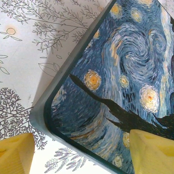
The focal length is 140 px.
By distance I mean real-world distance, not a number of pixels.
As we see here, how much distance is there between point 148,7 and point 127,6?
0.105ft

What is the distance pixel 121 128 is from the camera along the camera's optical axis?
0.308 feet

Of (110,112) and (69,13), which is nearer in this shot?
(110,112)

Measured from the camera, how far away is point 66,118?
0.077 m

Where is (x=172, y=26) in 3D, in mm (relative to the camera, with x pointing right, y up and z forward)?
(94, 67, 161)

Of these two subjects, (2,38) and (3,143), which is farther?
(2,38)

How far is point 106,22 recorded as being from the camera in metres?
0.109

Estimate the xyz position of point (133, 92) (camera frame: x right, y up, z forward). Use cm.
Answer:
(3.5, -0.4, 11.0)

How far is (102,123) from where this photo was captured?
8.6 centimetres

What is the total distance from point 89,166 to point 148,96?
3.93 inches

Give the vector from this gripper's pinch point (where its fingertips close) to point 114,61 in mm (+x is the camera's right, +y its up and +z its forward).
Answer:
(24, 53, 9)

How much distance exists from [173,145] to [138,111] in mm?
37

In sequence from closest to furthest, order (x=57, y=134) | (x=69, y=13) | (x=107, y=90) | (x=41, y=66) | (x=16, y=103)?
1. (x=57, y=134)
2. (x=107, y=90)
3. (x=16, y=103)
4. (x=41, y=66)
5. (x=69, y=13)

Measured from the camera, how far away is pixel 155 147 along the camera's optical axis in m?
0.070

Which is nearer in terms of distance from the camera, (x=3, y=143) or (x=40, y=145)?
(x=3, y=143)

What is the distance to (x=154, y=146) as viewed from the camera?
0.232 feet

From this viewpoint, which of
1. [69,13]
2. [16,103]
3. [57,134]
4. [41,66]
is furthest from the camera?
[69,13]

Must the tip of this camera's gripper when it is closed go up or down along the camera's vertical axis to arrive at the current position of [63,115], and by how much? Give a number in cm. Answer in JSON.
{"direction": "up", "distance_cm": 1.9}

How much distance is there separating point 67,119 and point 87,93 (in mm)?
20

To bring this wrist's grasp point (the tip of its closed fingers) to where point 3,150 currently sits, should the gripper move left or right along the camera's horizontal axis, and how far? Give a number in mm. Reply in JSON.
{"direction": "left", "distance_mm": 38}

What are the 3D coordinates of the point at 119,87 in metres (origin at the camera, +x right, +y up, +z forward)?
(0.023, 0.000, 0.100)

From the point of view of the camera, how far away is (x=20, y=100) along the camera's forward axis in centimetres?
13.5

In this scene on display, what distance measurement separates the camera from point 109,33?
10.8cm

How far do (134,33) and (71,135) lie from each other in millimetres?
99

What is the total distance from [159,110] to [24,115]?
123 millimetres

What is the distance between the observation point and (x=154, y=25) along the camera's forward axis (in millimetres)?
143

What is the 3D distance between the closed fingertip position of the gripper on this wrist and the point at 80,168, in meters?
0.077
